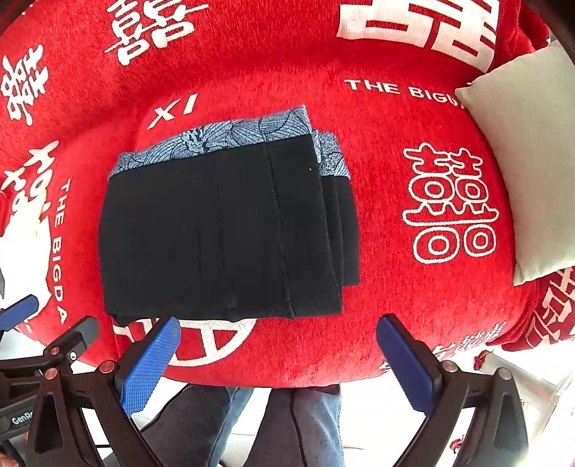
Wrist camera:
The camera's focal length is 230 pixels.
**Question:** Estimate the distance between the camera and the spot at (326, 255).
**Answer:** Roughly 18.9 centimeters.

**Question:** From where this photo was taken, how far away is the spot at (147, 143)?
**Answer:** Roughly 32.7 centimeters.

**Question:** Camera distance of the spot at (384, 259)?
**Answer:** Roughly 25.1 centimeters.

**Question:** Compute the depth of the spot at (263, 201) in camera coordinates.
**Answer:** Roughly 20.4 centimeters.

